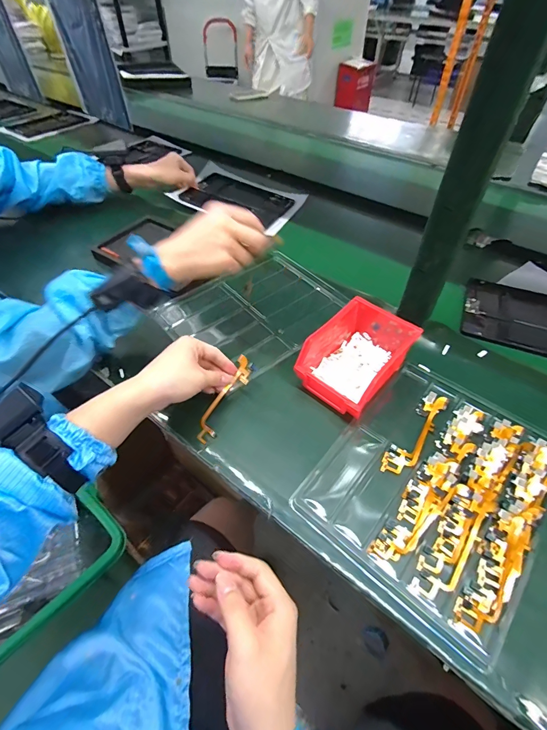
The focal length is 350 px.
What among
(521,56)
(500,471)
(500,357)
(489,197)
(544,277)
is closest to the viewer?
(521,56)

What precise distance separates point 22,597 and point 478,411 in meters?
0.690

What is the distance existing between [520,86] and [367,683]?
114.2cm

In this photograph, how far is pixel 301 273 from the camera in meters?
0.658

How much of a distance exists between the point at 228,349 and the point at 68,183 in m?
0.617

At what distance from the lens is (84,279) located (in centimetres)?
46.4

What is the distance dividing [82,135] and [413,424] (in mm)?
1567

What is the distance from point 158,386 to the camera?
387mm

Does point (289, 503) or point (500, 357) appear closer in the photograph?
point (289, 503)

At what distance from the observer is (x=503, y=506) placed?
0.380 meters

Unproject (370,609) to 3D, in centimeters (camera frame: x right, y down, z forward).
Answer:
(25.2, 63.3, 91.3)

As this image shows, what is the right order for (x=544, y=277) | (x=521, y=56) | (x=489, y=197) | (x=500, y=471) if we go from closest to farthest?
(x=521, y=56) < (x=500, y=471) < (x=544, y=277) < (x=489, y=197)

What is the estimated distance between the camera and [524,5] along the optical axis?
302mm

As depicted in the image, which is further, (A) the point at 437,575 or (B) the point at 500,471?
(B) the point at 500,471

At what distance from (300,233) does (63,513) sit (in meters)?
0.729

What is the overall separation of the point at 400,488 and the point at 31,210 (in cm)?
97.0

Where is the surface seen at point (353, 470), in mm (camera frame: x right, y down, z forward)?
(94, 124, 415)

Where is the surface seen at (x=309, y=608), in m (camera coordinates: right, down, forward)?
(0.101, 0.681, 0.987)

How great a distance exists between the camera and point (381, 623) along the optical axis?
88.8 centimetres

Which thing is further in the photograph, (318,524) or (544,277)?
(544,277)

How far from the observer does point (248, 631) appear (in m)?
0.276

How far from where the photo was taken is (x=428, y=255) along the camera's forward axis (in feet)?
1.507

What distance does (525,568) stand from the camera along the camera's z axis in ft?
1.135
